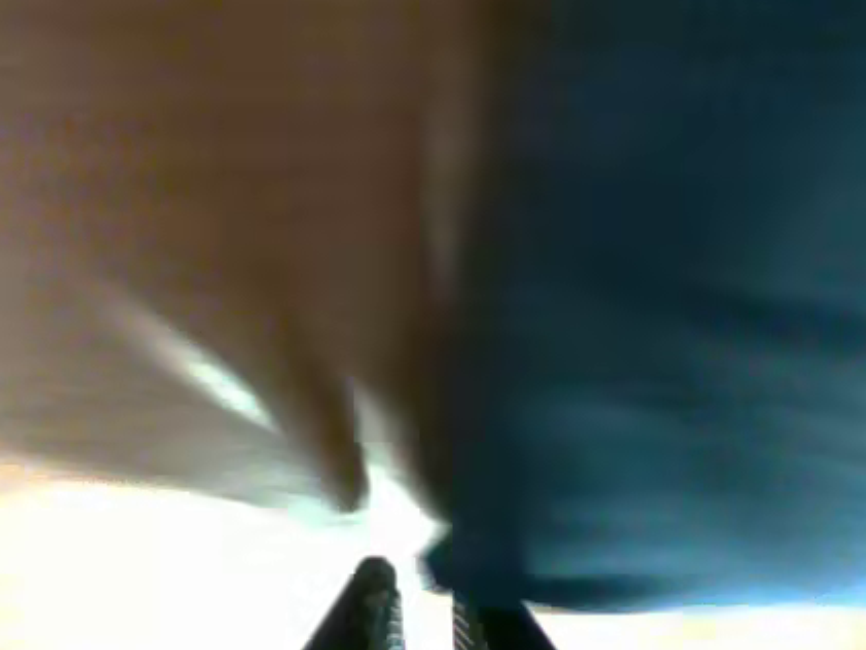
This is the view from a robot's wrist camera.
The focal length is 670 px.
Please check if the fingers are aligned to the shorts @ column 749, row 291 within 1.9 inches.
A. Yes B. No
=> B
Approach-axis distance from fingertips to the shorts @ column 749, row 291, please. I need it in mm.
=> 17 millimeters
